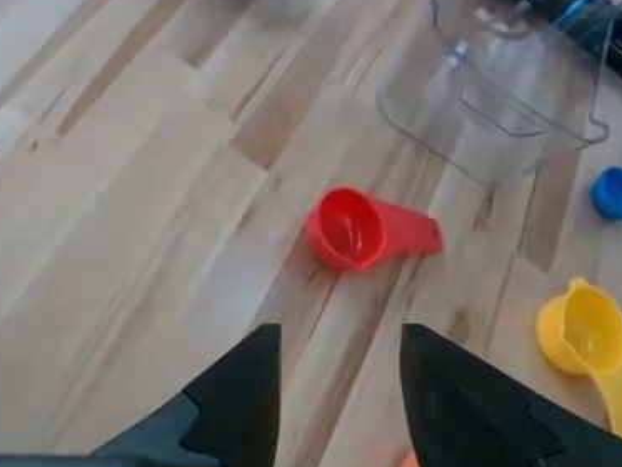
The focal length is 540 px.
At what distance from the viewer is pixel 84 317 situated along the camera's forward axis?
340mm

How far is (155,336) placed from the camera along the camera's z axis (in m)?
0.353

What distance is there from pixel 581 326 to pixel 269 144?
1.016 ft

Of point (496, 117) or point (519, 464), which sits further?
point (496, 117)

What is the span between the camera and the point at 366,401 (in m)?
0.390

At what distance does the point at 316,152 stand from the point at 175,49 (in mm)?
140

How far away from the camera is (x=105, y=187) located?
0.375 metres

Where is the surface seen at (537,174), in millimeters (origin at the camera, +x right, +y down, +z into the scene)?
(224, -58, 541)

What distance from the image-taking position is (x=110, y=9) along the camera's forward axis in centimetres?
42.7

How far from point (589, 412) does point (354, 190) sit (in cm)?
28.3

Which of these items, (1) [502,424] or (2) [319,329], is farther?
(2) [319,329]

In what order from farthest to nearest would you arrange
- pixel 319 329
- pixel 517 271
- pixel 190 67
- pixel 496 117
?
pixel 496 117
pixel 517 271
pixel 190 67
pixel 319 329

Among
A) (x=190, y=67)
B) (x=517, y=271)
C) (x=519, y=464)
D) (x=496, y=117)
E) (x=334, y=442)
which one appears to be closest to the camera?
(x=519, y=464)

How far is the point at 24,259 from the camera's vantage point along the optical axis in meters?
0.339

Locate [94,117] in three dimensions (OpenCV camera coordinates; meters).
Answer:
(-0.157, -0.084, 0.390)

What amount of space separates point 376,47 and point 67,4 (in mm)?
270

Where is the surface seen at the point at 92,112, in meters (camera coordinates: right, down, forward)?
(-0.159, -0.088, 0.391)

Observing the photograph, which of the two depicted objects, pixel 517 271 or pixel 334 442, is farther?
pixel 517 271

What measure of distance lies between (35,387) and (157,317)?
0.084 meters

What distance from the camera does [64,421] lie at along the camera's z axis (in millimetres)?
315

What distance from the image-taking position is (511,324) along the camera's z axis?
0.463 meters

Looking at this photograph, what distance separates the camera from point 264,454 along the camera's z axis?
0.265ft

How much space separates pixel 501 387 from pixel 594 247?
1.712 feet
